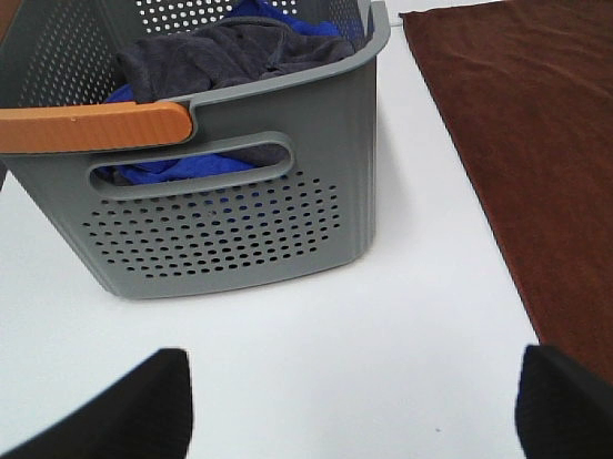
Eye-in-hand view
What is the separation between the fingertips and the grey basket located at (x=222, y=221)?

0.272 m

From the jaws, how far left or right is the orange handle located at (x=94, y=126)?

0.134 m left

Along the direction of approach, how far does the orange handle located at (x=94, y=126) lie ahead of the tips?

0.195 m

